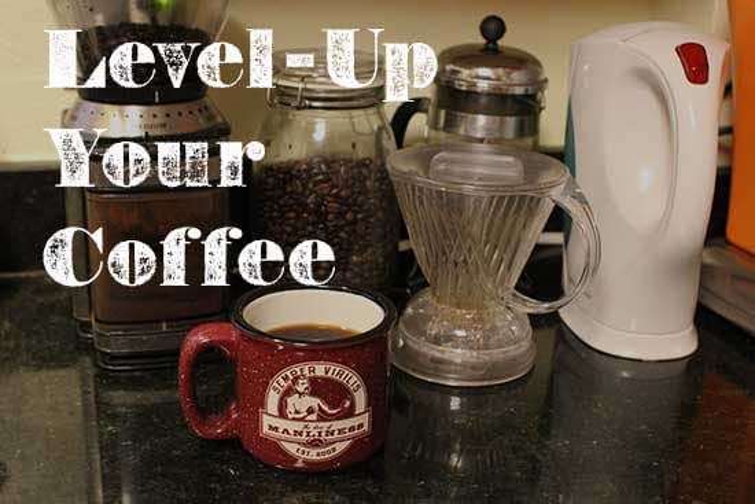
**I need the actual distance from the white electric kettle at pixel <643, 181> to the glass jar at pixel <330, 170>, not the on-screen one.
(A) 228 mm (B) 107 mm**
A

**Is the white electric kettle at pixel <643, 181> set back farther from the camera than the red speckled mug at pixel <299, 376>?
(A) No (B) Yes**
B

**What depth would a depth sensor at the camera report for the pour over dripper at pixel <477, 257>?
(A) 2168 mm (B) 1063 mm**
B

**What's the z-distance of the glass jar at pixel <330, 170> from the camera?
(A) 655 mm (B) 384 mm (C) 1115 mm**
C

